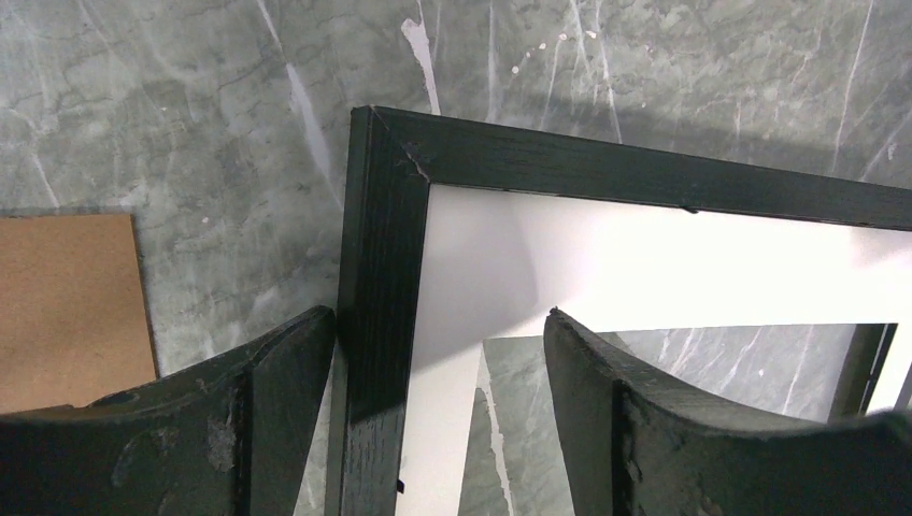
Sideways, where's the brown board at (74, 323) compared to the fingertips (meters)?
My estimate is 0.096 m left.
